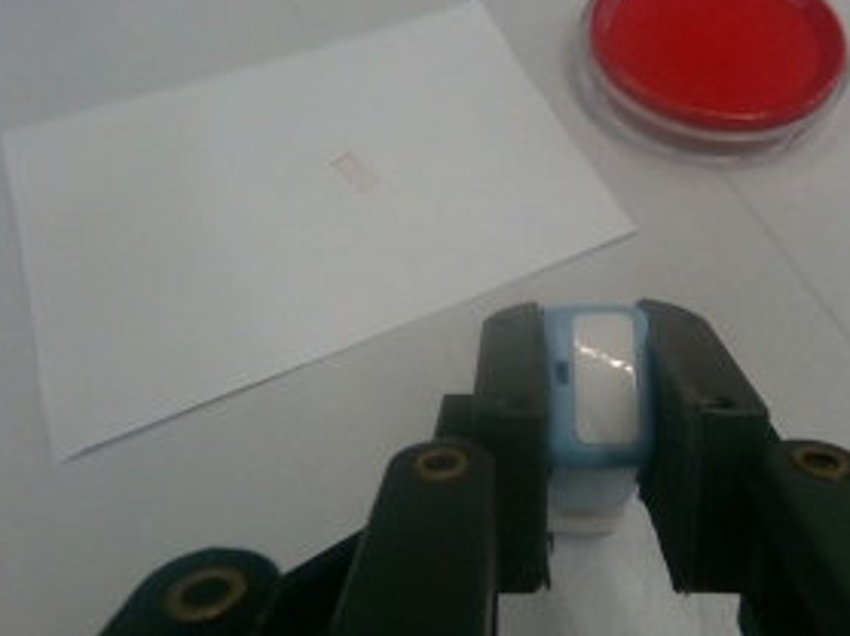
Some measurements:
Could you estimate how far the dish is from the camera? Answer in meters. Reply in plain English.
In camera coordinates, the dish has a depth of 0.195 m.
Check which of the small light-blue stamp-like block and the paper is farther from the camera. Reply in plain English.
Of the small light-blue stamp-like block and the paper, the more distant from the viewpoint is the paper.
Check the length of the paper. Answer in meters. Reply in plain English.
The actual length of the paper is close to 0.147 m.
